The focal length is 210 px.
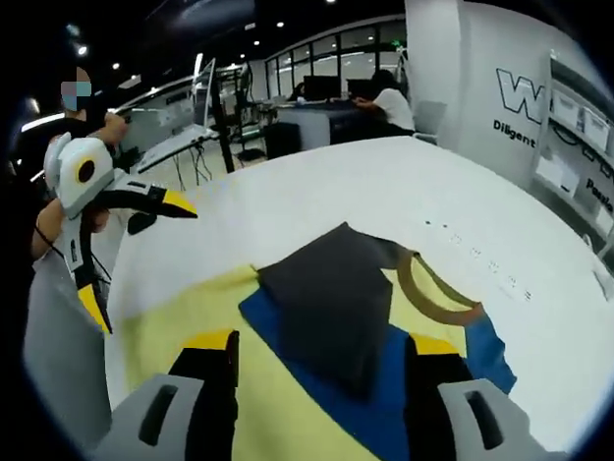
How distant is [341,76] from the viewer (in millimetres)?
3273

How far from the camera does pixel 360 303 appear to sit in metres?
0.214

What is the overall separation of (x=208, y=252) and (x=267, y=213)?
5.08 inches

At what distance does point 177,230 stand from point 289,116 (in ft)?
7.854

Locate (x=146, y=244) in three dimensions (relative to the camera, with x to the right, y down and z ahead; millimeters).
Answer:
(-343, 24, 345)

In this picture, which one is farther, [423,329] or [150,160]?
[150,160]

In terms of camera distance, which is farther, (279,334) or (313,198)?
(313,198)

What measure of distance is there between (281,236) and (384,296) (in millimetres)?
181

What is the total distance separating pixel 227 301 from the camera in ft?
0.766

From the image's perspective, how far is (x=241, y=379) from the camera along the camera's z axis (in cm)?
15.8

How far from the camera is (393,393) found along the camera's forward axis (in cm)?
13.1

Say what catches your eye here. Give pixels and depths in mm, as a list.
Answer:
- dark grey garment [336,299]: 220 mm
- blue template [385,397]: 130 mm

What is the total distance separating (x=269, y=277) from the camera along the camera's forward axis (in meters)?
0.242

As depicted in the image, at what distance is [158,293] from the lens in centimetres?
24.5

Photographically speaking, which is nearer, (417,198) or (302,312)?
(302,312)

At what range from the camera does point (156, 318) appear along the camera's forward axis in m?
0.210

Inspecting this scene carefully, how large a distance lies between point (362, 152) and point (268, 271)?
1.776 ft

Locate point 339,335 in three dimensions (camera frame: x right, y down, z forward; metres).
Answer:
(0.032, 0.105, 0.186)
